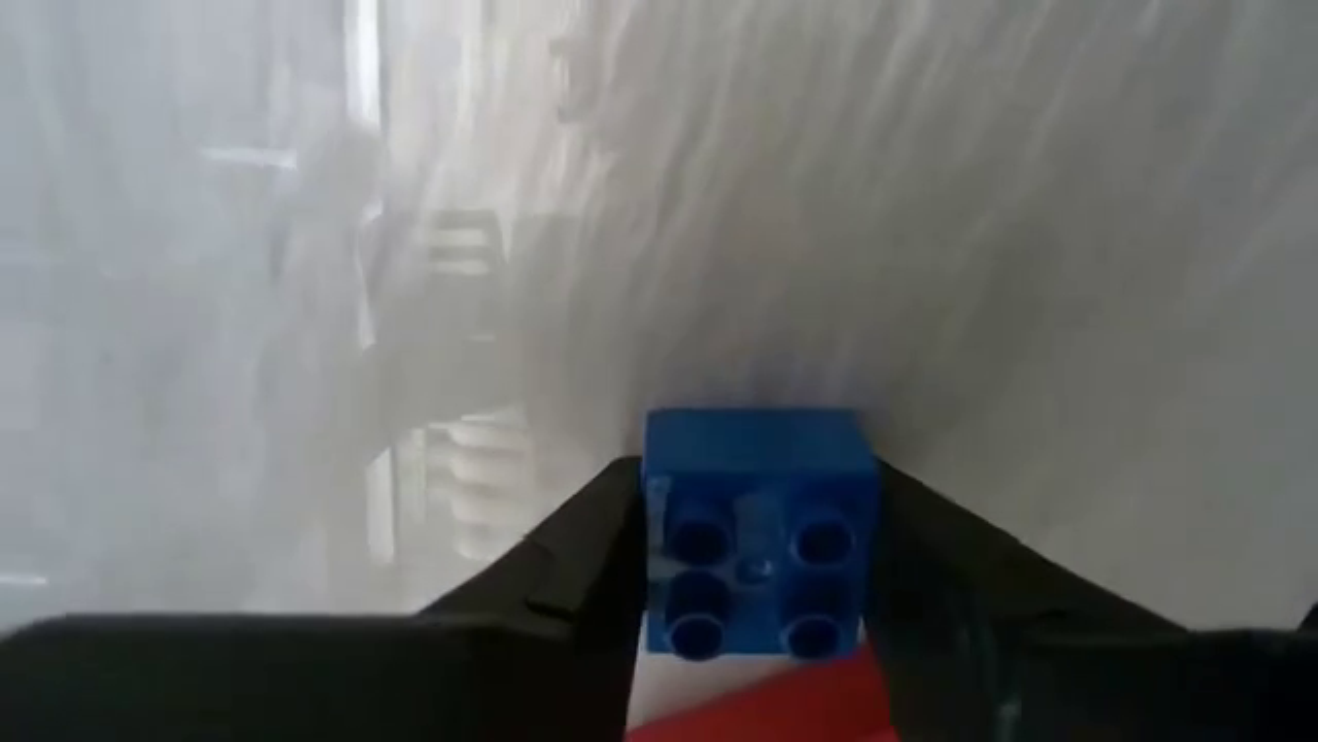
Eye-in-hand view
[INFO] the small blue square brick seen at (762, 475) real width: 29mm
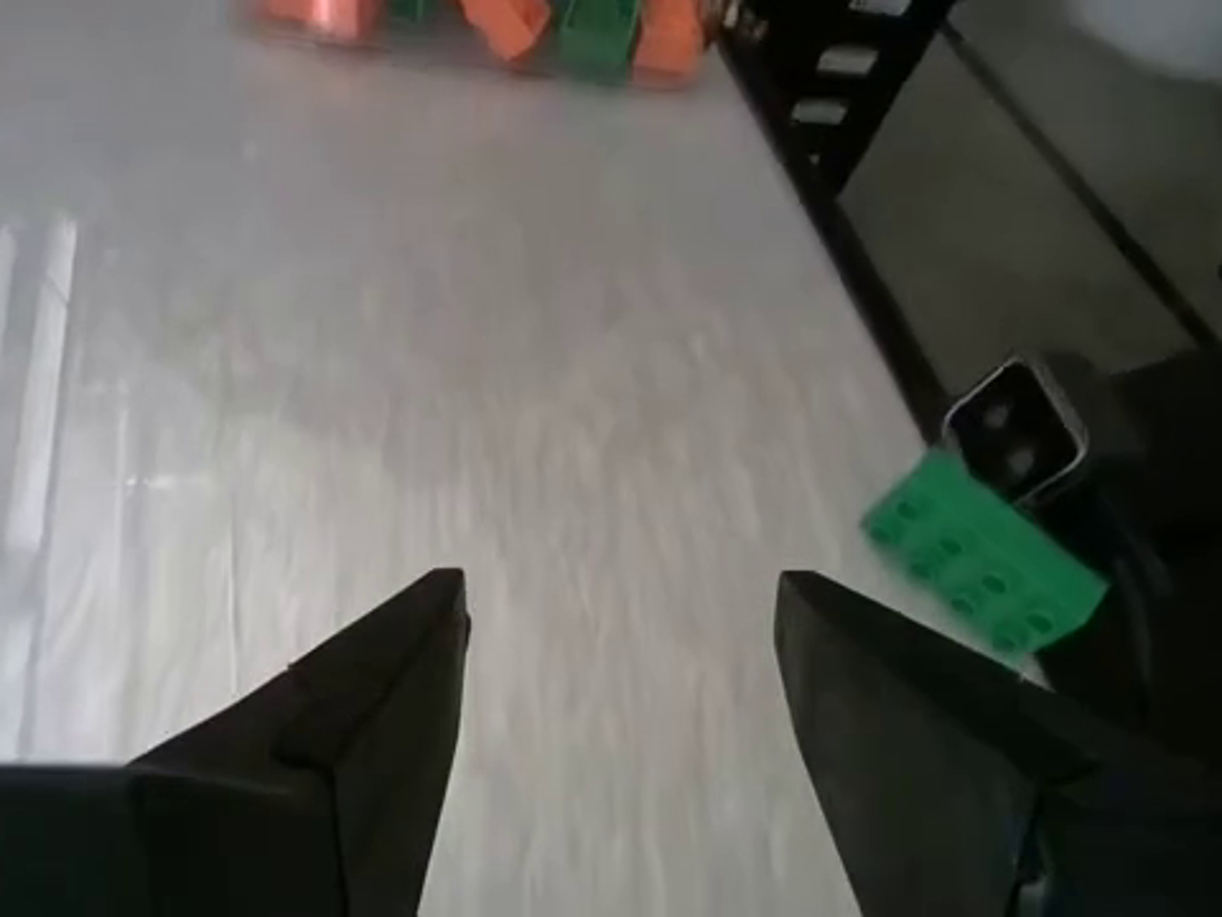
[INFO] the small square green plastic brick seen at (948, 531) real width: 35mm
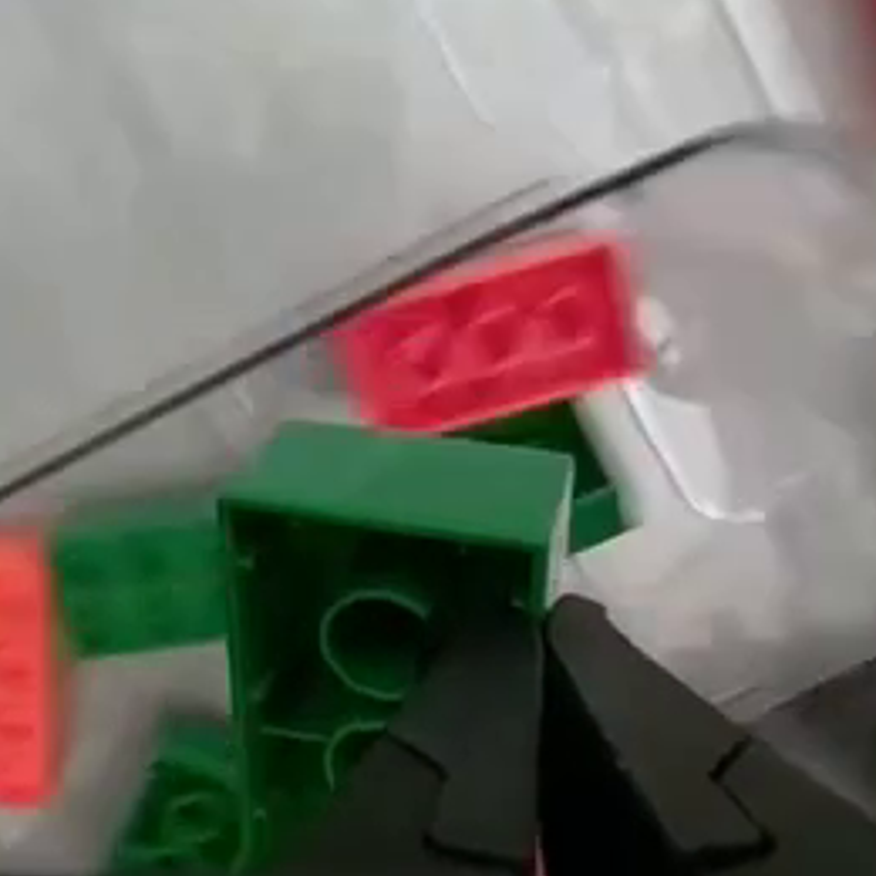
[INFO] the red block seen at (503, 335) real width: 32mm
